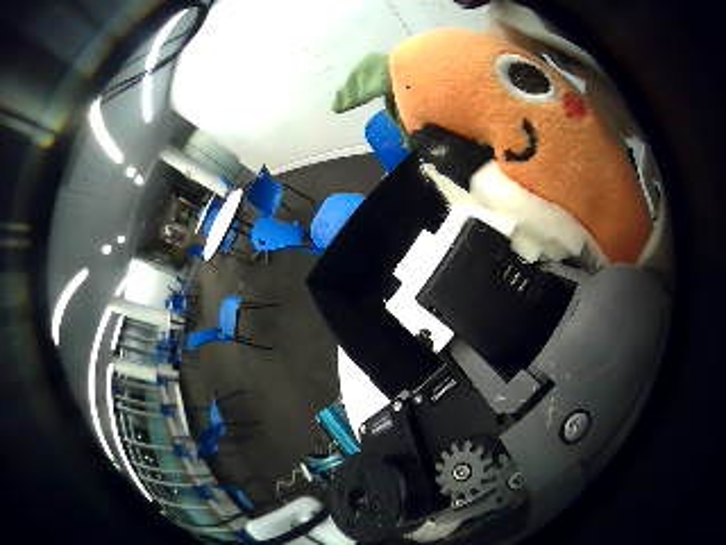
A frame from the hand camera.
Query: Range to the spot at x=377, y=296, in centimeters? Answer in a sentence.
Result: The spot at x=377, y=296 has a depth from the camera of 30.6 cm.
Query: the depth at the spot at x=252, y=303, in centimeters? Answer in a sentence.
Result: The spot at x=252, y=303 is at a depth of 178.1 cm.
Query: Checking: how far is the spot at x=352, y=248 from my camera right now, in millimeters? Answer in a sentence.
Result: From the lens, the spot at x=352, y=248 is about 239 mm away.
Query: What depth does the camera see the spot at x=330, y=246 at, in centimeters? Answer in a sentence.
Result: Relative to the camera, the spot at x=330, y=246 sits at a depth of 21.4 cm.
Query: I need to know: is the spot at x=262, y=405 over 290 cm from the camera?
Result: no
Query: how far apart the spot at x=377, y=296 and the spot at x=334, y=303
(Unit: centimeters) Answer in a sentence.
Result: The distance from the spot at x=377, y=296 to the spot at x=334, y=303 is 10.3 cm.
